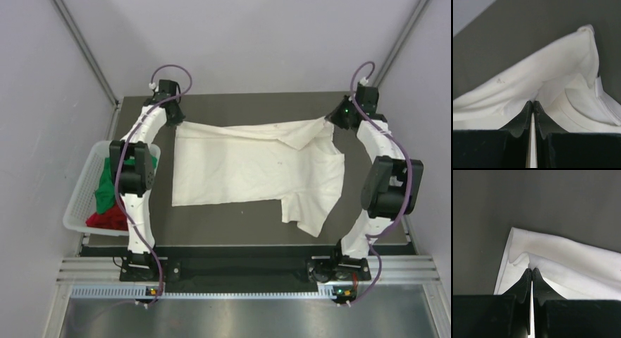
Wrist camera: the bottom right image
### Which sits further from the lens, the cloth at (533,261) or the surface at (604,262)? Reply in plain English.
Comparing the surface at (604,262) with the cloth at (533,261), the object at greater depth is the surface at (604,262).

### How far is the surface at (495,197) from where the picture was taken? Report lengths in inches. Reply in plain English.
The distance from the camera to the surface at (495,197) is 7.3 in.

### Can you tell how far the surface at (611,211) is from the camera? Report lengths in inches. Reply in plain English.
The surface at (611,211) has a depth from the camera of 8.8 in.

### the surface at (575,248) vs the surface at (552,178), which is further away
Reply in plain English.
Between the surface at (575,248) and the surface at (552,178), the one lying at greater depth is the surface at (575,248).

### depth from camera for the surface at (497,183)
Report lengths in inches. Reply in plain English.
The camera sees the surface at (497,183) at a depth of 7.2 in.

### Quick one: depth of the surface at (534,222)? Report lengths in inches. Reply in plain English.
From where the picture was taken, the surface at (534,222) is about 8.0 in away.

